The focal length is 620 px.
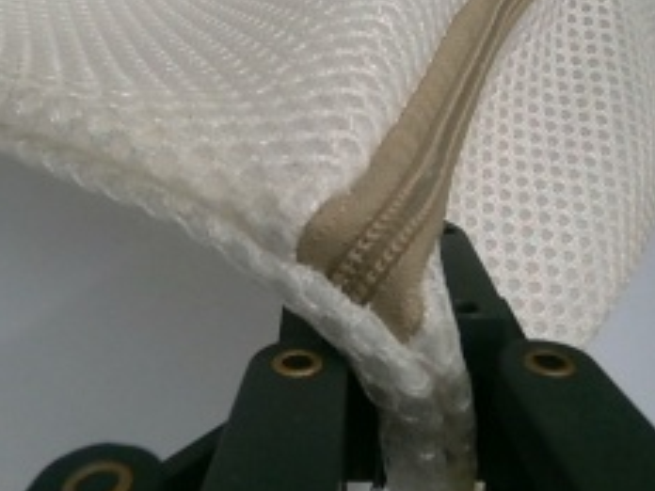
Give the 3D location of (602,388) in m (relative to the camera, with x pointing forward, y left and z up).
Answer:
(0.064, -0.029, -0.015)

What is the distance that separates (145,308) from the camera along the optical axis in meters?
0.133

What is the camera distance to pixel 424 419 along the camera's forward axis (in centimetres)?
7.5

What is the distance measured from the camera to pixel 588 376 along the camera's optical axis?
0.067 m

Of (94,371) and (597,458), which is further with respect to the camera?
(94,371)

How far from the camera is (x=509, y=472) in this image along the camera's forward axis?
0.227ft

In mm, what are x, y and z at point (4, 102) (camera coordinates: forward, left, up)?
(87, 47, 21)

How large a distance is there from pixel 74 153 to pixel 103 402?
2.19 inches

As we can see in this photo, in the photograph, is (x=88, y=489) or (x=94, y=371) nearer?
(x=88, y=489)

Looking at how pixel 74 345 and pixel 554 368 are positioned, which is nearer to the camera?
pixel 554 368

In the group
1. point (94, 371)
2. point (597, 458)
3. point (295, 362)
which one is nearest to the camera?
point (597, 458)

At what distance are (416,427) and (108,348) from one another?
0.241 feet

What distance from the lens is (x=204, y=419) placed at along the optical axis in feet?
0.408

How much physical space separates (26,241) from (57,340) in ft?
0.081

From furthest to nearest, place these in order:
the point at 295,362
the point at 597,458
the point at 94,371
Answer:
the point at 94,371 → the point at 295,362 → the point at 597,458

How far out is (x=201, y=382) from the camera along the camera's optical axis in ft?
0.420

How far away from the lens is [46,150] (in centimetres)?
8.6

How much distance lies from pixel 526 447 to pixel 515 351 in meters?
0.013

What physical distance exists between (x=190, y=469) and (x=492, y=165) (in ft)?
0.303

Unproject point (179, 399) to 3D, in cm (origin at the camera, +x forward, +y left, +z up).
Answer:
(12.4, 3.0, -3.1)

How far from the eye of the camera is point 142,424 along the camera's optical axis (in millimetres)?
119

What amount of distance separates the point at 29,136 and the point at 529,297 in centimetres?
9.0

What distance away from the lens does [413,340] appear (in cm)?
7.7
